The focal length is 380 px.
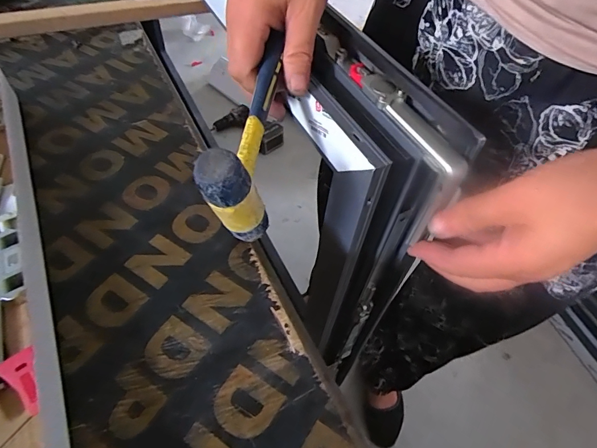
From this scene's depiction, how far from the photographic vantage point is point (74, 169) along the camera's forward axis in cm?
30.5

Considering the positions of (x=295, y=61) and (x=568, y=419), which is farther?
(x=568, y=419)

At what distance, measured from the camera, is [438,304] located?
60.2cm

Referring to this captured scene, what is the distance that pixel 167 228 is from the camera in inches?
10.88

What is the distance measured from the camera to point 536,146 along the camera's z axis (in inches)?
13.29

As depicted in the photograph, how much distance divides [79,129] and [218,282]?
207 millimetres

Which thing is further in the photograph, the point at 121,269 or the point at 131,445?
the point at 121,269

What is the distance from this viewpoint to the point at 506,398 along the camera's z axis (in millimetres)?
999

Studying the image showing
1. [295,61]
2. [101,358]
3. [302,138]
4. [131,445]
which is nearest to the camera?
[131,445]

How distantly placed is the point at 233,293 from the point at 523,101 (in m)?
0.296

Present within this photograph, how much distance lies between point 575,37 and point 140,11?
446 mm

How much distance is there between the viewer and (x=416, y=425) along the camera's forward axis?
0.984 meters

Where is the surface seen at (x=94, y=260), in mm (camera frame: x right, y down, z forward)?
(-139, 25, 257)

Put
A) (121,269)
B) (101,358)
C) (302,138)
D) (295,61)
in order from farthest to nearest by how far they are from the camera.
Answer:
(302,138)
(295,61)
(121,269)
(101,358)

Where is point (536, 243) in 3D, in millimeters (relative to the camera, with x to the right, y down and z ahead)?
(132, 10, 212)

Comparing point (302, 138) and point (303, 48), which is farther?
point (302, 138)

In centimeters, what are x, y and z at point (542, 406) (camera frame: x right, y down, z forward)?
(61.5, 46.1, 97.3)

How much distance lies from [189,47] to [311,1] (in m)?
1.983

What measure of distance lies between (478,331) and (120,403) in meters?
0.538

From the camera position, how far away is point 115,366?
21.7 centimetres

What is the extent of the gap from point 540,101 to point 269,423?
32.4 centimetres

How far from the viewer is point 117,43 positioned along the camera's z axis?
424mm

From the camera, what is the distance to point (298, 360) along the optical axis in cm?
22.4
